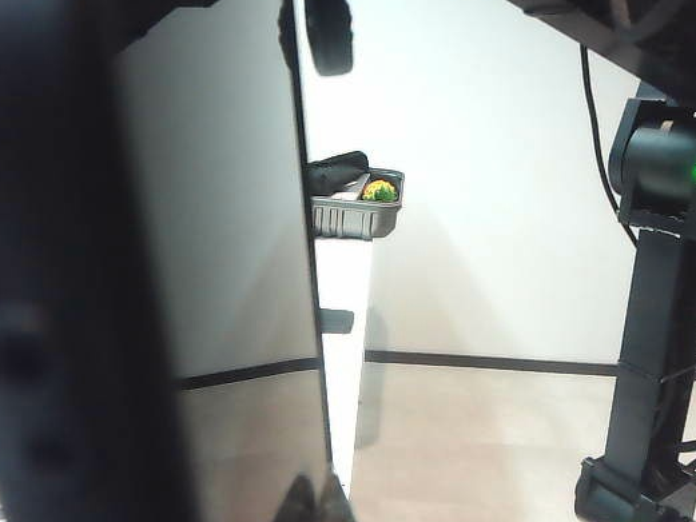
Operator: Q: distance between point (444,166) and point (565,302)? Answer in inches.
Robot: 28.3 inches
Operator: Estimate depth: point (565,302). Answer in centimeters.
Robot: 231.5 centimeters
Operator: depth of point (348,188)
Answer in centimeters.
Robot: 175.3 centimeters
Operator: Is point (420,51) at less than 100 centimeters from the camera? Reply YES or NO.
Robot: NO
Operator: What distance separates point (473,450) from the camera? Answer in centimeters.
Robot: 195.5 centimeters
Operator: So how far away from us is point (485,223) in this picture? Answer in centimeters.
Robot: 221.1 centimeters
